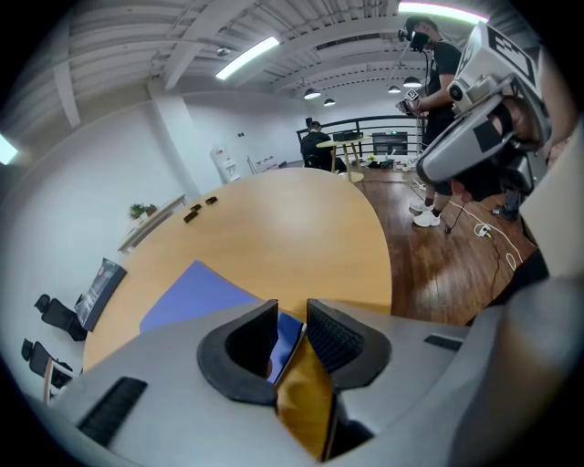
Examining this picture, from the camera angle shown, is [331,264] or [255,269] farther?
[255,269]

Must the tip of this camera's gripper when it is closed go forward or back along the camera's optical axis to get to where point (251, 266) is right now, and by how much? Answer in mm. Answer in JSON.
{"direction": "forward", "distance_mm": 58}

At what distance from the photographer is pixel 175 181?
197.9 cm

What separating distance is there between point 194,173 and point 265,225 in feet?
9.042

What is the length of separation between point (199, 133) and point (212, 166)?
82.2 centimetres

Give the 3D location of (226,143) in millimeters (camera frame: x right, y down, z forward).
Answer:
(-1579, -2121, 2742)

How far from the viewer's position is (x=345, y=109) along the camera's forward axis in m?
4.352

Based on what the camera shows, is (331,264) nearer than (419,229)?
Yes

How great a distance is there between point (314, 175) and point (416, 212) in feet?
4.261

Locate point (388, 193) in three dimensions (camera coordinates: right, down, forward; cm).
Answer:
(112.8, -46.6, 141.8)

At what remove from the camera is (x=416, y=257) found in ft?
2.452

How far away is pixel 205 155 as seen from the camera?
7.223 feet

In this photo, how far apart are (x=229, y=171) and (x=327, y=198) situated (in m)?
3.034

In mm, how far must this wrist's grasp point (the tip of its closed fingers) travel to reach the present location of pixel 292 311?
18

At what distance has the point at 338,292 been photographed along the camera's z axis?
11.3 cm

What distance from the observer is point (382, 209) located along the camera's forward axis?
1241mm

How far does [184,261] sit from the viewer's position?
0.735 feet

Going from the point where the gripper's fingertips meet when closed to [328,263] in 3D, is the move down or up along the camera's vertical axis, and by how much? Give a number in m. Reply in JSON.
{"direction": "up", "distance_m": 0.021}

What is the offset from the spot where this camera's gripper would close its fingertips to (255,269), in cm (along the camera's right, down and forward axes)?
(-5.5, -0.8, 5.2)

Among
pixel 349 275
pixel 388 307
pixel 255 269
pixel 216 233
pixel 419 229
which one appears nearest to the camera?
pixel 388 307

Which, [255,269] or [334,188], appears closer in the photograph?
[255,269]

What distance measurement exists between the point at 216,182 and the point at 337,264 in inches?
121.34

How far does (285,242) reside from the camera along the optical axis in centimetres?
18.8

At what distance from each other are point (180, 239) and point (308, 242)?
0.361 metres

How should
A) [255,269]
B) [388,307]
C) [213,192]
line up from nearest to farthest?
1. [388,307]
2. [255,269]
3. [213,192]

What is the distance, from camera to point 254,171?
140.66 inches

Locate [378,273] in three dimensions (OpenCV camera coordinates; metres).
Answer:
(0.079, 0.038, 0.114)
